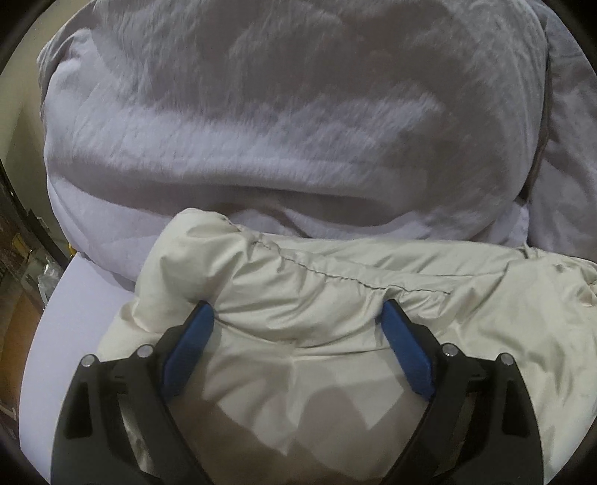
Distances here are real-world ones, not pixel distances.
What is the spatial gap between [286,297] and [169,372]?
0.060 m

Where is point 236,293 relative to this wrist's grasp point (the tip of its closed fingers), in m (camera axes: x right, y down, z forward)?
(-0.028, -0.012, -0.028)

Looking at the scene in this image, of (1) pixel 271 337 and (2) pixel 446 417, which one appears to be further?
(1) pixel 271 337

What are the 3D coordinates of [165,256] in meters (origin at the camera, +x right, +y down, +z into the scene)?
(-0.059, 0.005, 0.091)

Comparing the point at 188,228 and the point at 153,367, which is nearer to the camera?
the point at 153,367

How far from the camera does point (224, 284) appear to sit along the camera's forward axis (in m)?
0.102

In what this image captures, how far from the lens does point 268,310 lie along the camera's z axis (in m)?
0.105

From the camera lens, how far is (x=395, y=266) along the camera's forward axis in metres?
0.129

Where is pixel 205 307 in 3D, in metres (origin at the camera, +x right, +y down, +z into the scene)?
(-0.043, 0.028, 0.098)

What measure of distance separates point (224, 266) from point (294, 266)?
1.28 inches

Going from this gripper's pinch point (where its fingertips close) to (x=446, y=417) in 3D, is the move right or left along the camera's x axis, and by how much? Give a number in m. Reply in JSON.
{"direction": "right", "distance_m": 0.042}

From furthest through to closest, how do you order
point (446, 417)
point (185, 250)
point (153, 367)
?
point (185, 250)
point (153, 367)
point (446, 417)

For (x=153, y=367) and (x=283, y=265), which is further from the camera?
(x=283, y=265)

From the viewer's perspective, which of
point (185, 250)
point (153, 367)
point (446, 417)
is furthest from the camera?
point (185, 250)

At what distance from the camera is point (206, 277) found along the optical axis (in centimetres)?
9.6

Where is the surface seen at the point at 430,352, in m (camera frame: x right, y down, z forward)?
(0.050, 0.040, 0.070)

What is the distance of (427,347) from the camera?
0.239ft

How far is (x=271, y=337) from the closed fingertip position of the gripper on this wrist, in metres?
0.028

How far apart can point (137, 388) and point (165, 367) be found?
0.57 inches

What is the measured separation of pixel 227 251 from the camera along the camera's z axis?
97 mm

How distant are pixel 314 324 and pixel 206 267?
0.056m

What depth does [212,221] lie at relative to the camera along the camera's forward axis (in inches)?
3.94

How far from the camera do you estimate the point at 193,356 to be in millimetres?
82

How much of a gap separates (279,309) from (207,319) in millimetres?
34

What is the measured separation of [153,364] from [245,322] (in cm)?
5.1

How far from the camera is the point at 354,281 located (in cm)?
11.0
